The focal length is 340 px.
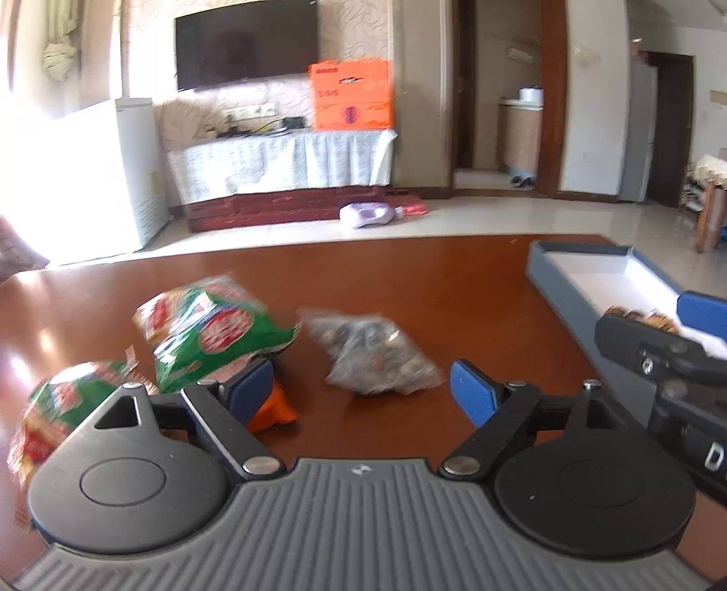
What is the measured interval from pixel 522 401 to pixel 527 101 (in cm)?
354.5

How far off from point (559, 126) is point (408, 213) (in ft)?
5.21

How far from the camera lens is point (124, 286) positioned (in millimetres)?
376

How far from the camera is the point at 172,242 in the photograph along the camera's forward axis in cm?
174.9

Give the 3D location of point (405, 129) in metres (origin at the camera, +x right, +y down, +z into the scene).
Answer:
(0.288, -1.032, 2.084)

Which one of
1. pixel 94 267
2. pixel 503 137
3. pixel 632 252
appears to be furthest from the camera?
pixel 503 137

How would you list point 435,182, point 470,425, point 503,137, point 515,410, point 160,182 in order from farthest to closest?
point 503,137
point 435,182
point 160,182
point 470,425
point 515,410

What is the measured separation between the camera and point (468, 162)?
138.82 inches

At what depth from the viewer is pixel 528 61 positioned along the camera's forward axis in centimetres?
291.5

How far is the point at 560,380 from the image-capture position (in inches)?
8.96

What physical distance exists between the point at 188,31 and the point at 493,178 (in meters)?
2.94

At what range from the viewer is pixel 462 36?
9.141ft

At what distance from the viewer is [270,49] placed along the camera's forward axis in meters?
1.67

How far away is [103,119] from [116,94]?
0.75m

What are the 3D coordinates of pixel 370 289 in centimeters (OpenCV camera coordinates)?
(0.9, 0.6, 35.8)

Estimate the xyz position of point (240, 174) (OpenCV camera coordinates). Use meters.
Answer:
(-0.680, -0.610, 1.731)

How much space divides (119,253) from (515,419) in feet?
7.01

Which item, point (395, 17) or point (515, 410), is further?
point (395, 17)

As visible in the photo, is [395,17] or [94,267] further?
[395,17]

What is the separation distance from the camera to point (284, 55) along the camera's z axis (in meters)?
1.70

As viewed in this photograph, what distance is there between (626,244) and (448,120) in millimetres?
1472

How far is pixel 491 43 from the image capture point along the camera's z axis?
9.227 ft

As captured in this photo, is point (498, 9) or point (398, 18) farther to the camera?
point (498, 9)
